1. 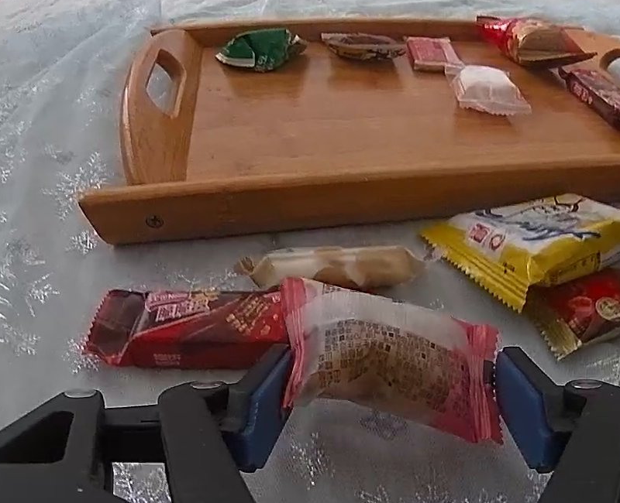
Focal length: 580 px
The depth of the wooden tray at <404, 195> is 24.5 cm.
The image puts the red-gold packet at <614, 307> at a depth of 18.5 cm.
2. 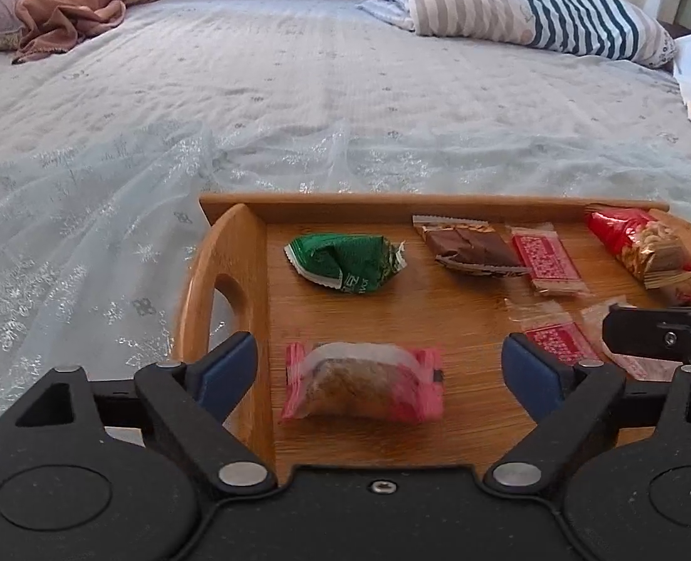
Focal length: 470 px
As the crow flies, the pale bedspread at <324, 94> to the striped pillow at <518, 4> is 75.1 cm.
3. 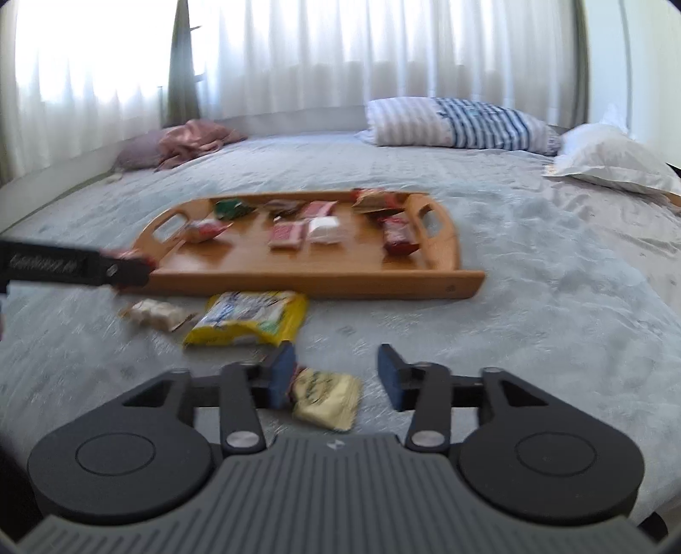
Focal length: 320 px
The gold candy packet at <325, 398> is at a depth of 16.3 cm.
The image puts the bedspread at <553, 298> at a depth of 24.5 cm.
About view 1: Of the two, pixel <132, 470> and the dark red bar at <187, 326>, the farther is the dark red bar at <187, 326>.
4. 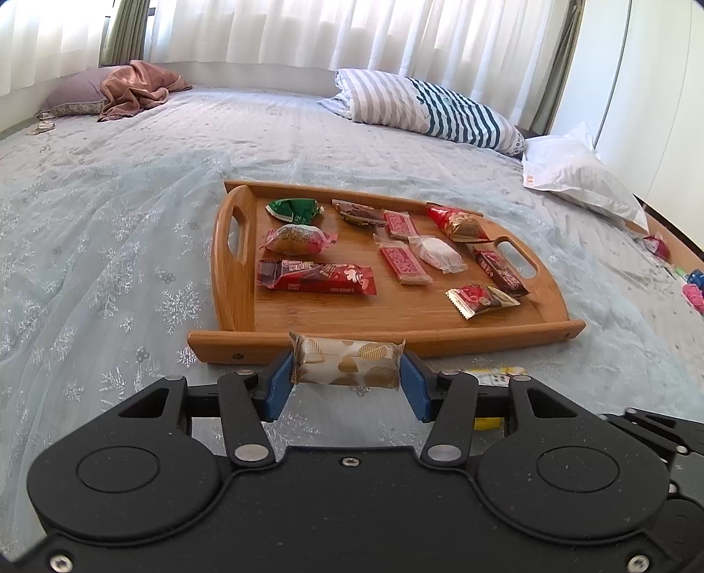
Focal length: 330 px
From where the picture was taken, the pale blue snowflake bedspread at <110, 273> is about 22.3 cm away.
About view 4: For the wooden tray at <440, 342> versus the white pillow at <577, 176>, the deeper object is the white pillow.
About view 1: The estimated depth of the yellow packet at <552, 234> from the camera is 19.9 cm.
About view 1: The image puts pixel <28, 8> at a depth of 64.5 cm.
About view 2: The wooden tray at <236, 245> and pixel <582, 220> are 24.3 cm apart.
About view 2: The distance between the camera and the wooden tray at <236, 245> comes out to 24.1 cm.
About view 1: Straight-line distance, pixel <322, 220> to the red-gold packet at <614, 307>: 12.4 cm.
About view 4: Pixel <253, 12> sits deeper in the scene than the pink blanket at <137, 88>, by 35.4 cm.
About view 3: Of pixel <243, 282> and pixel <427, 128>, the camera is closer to pixel <243, 282>.
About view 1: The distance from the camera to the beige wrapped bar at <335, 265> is 20.2 cm.
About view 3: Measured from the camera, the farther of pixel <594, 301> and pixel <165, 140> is pixel <165, 140>.
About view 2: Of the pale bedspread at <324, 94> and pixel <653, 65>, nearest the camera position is the pale bedspread at <324, 94>.
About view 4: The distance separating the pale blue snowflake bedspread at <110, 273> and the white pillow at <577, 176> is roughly 116.9 cm.
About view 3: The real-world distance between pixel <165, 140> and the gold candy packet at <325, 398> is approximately 128.8 cm.
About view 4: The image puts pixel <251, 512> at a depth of 4.3 cm.
